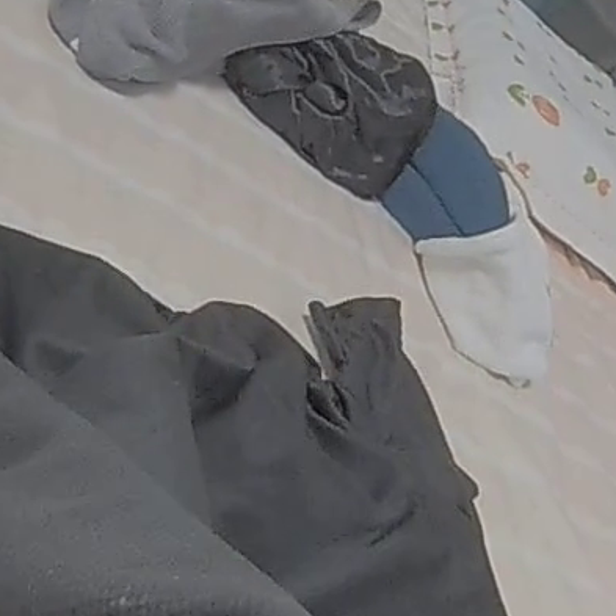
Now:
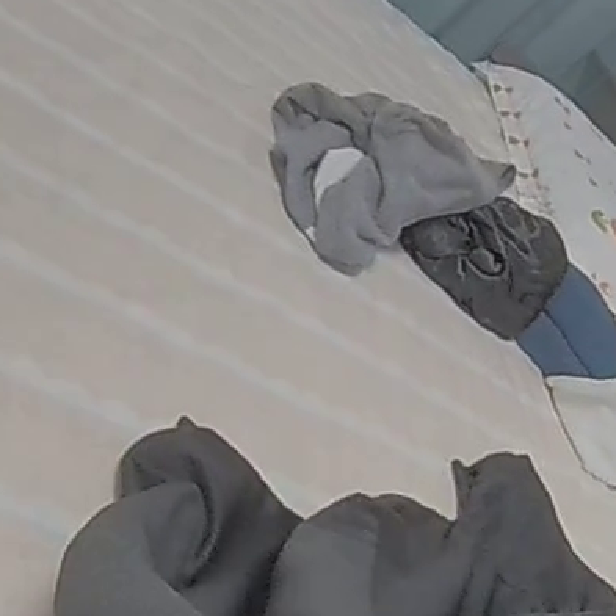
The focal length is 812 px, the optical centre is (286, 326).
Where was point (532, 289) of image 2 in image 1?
[390, 134]
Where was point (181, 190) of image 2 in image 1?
out of view
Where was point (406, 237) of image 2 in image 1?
[226, 68]
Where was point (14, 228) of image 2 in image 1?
out of view
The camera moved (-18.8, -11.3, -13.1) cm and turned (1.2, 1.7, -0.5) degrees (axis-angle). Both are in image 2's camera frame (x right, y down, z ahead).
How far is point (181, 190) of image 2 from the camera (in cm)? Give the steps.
Match in image 1: out of view, so can't triangulate
Depth ≈ 60.0 cm
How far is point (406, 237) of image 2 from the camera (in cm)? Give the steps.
Match in image 1: (226, 68)
Lens distortion: too large to triangulate
Depth ≈ 81.3 cm
